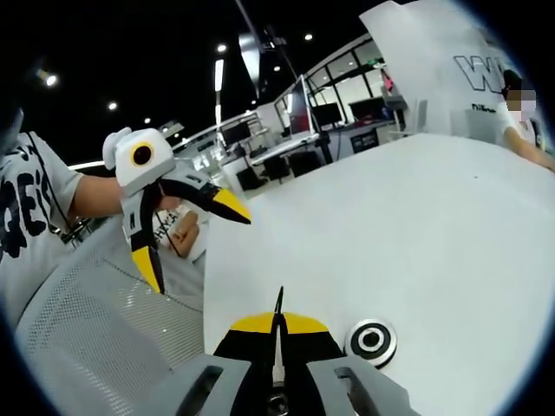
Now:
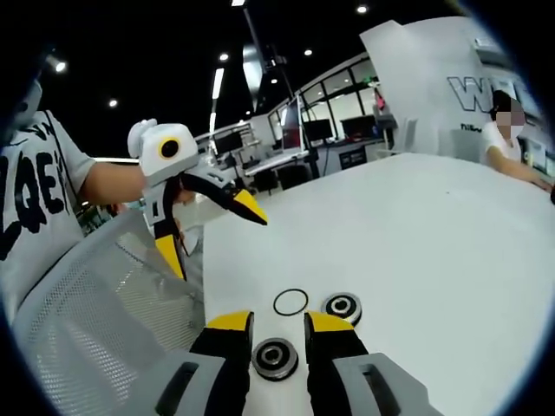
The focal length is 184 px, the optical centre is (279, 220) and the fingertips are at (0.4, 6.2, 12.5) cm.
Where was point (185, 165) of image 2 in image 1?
[161, 170]
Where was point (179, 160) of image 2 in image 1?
[153, 166]
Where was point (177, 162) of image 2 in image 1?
[152, 168]
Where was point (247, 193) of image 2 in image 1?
[229, 191]
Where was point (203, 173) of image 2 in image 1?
[181, 176]
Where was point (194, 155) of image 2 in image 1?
[169, 159]
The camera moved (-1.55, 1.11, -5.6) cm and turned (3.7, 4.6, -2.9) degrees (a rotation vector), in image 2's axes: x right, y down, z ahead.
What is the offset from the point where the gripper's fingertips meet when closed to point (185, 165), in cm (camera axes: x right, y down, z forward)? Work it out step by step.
In image 1: (161, 170)
Lens distortion: too large to triangulate
Depth by eye ≈ 20.5 cm
Right of the camera ≈ -12.0 cm
Down from the camera ≈ -7.1 cm
From the fingertips = (right, down, depth) - fingertips = (-12.0, -7.1, 20.5) - (0.4, 6.2, 12.5) = (-12.4, -13.3, 8.0) cm
Between the fingers? no
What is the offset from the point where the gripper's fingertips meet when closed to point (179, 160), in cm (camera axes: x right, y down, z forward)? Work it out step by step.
In image 1: (153, 166)
Lens distortion: too large to triangulate
Depth by eye ≈ 19.3 cm
Right of the camera ≈ -12.3 cm
Down from the camera ≈ -7.4 cm
From the fingertips = (right, down, depth) - fingertips = (-12.3, -7.4, 19.3) - (0.4, 6.2, 12.5) = (-12.7, -13.6, 6.8) cm
Between the fingers? no
